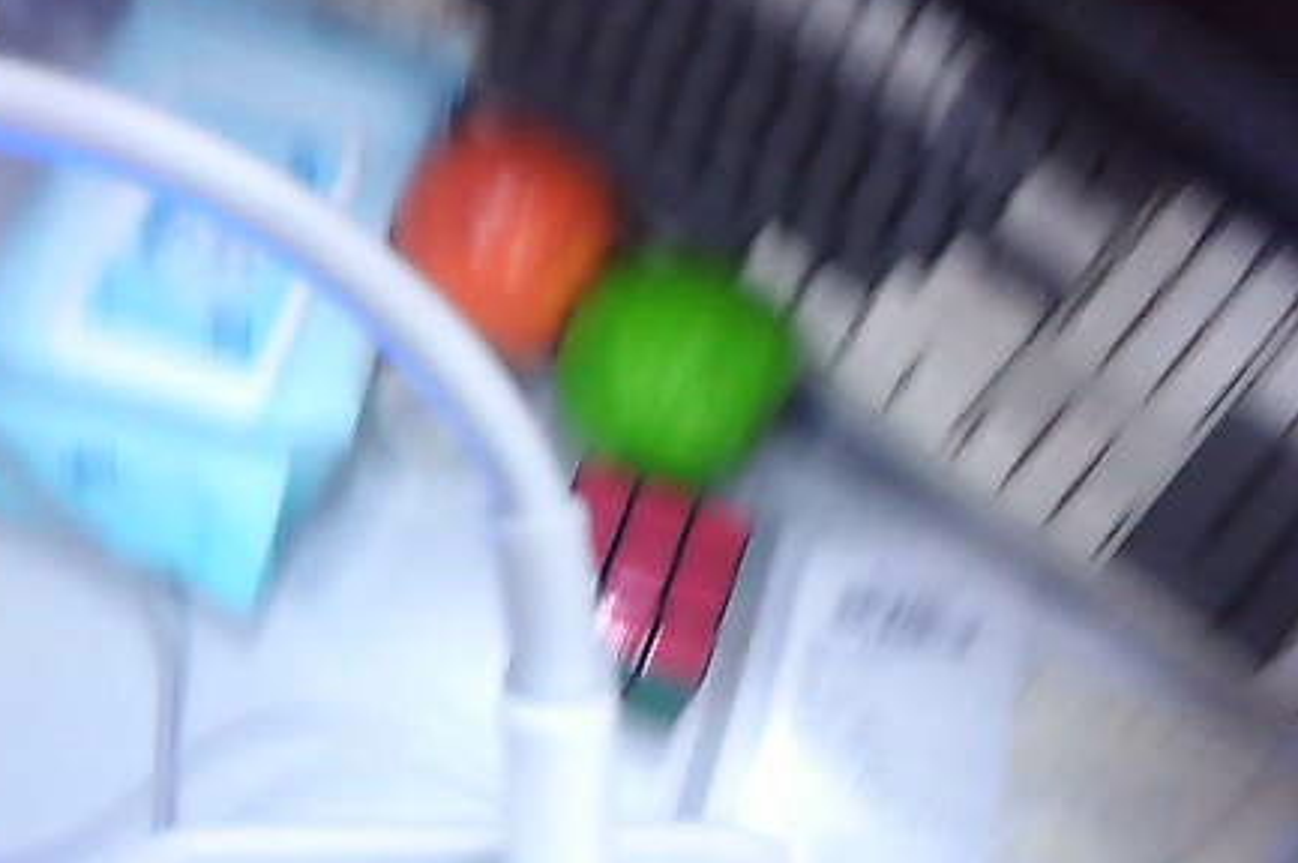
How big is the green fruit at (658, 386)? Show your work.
Real size ~ 6.9 cm
Edge pixels: (609, 457), (735, 279)
Apparent size = sqrt((735 - 609)**2 + (457 - 279)**2) = 218 px
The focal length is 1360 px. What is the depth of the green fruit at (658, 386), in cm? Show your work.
Depth = focal length * real size / apparent size = 1360 * 6.9 / 218 = 43.0 cm
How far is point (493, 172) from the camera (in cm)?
44.1
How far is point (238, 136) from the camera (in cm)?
46.3
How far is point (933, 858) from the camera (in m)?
0.443
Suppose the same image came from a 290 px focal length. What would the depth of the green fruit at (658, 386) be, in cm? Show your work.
Depth = focal length * real size / apparent size = 290 * 6.9 / 218 = 9.2 cm
